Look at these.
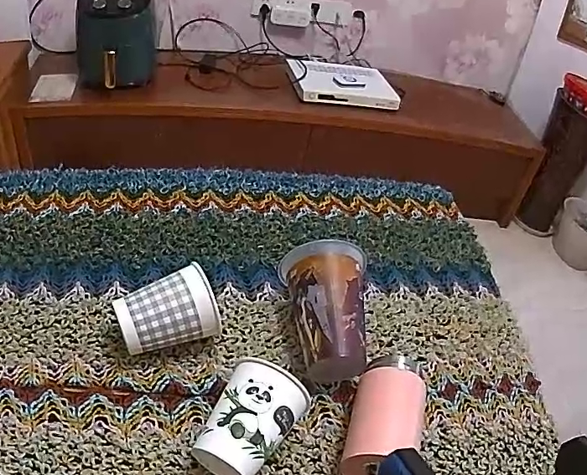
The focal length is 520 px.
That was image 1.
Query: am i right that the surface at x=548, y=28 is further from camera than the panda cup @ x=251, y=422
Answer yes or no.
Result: yes
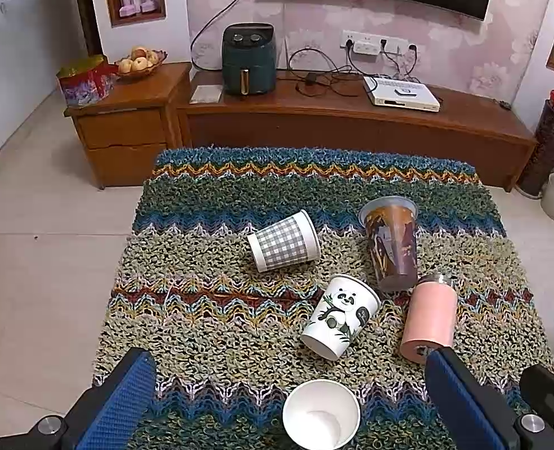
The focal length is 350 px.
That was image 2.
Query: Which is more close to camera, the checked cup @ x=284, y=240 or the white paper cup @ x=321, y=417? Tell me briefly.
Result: Should be the white paper cup.
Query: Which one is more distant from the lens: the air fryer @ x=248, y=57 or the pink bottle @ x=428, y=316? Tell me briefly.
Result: The air fryer, I'd say.
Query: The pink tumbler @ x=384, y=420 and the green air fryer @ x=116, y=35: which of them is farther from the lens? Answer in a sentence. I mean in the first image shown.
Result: It would be the green air fryer.
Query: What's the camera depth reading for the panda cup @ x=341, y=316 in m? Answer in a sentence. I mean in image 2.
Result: The depth is 0.37 m.
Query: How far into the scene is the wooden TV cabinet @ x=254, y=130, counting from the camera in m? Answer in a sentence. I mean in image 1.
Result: The camera is 1.48 m from the wooden TV cabinet @ x=254, y=130.
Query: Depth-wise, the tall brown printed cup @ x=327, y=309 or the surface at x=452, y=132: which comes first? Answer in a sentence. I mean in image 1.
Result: The closer one is the tall brown printed cup @ x=327, y=309.
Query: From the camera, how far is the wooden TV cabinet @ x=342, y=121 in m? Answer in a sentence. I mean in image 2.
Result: It's roughly 1.42 m from the lens.
